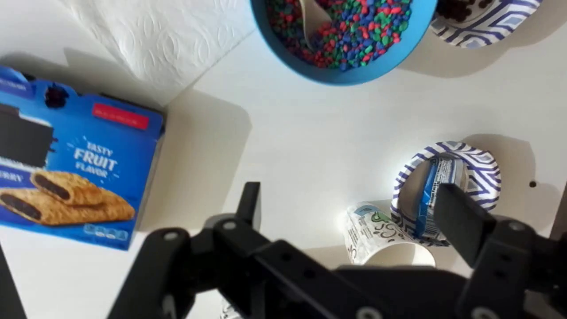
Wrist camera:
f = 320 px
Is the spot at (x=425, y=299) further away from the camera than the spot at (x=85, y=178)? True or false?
False
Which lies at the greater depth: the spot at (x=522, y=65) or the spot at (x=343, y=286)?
spot at (x=522, y=65)
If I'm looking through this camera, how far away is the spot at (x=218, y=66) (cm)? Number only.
35.4
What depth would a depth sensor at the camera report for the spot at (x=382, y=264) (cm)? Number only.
38.8
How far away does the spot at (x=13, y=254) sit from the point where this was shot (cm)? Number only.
39.8
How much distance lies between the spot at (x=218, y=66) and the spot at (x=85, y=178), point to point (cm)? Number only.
18.0
